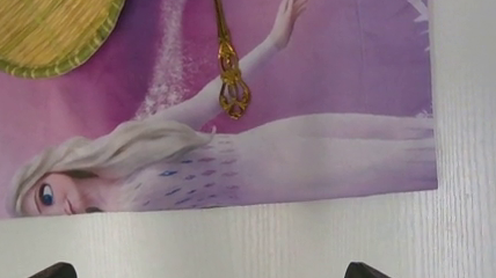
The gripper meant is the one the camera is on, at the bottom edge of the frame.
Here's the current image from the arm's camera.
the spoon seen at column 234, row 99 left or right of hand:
Right
